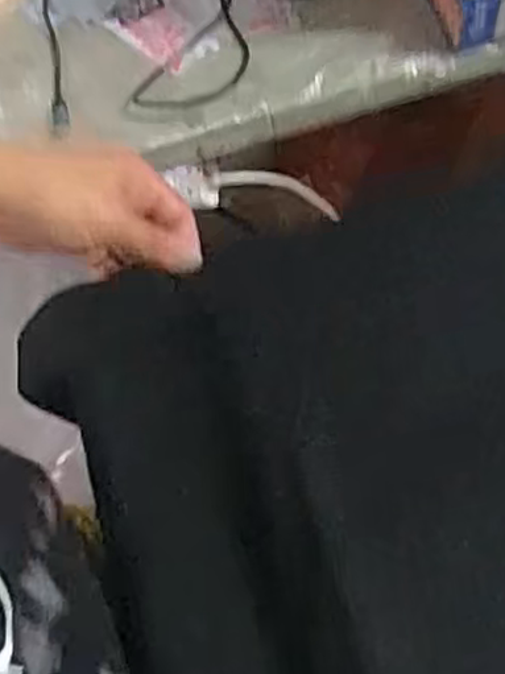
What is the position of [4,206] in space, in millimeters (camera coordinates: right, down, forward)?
(-130, -71, 484)

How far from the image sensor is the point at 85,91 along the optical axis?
2.221ft

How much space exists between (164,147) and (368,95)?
0.163 m

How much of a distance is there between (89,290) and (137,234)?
0.044m

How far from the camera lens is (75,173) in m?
0.492

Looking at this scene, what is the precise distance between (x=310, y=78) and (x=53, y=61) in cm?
20.5

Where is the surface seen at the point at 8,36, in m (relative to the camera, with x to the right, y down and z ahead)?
(-0.193, -0.242, 0.714)

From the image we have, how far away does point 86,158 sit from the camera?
1.637 ft

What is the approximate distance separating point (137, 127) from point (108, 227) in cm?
18.8

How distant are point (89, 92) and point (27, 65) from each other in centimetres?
6.6

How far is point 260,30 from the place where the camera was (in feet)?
2.217

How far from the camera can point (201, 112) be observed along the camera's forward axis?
0.647 metres

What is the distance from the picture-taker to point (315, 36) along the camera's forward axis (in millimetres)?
671

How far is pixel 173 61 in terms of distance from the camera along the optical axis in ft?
2.221

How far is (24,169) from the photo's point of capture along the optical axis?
0.480 metres

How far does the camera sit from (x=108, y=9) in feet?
2.278

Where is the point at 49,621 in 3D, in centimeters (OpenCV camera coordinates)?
(-7.1, 10.1, 33.9)
